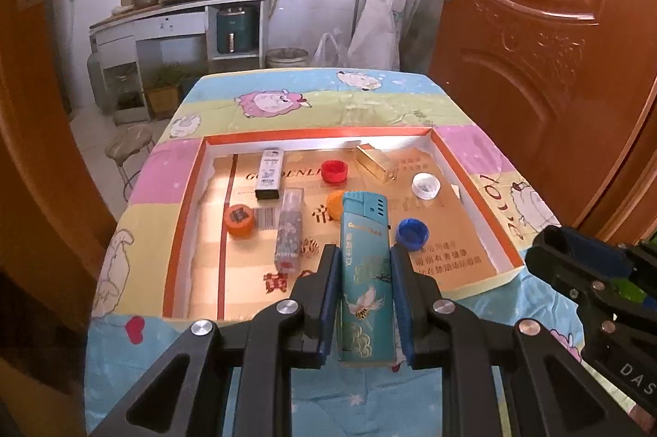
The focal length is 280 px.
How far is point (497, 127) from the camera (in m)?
0.761
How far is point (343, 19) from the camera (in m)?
1.803
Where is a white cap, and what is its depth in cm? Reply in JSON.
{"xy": [427, 186], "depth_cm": 30.6}
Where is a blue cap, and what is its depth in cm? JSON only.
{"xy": [411, 232], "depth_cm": 25.9}
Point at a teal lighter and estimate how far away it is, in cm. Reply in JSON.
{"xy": [365, 328], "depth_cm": 10.1}
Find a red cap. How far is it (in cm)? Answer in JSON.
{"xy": [334, 172], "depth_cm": 32.0}
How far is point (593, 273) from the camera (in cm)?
10.1
